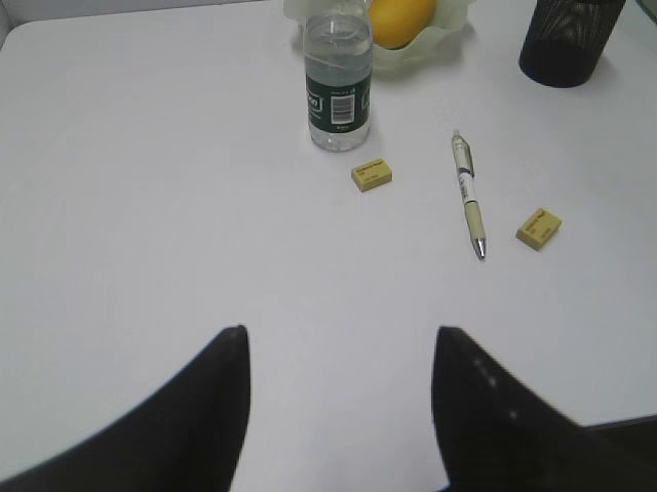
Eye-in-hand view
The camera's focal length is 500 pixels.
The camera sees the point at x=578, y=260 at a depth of 40.3 cm.
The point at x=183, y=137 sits 50.2 cm from the camera.
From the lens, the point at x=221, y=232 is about 42.8 cm away.
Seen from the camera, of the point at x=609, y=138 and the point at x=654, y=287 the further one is the point at x=609, y=138.
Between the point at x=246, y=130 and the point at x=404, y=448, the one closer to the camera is the point at x=404, y=448.
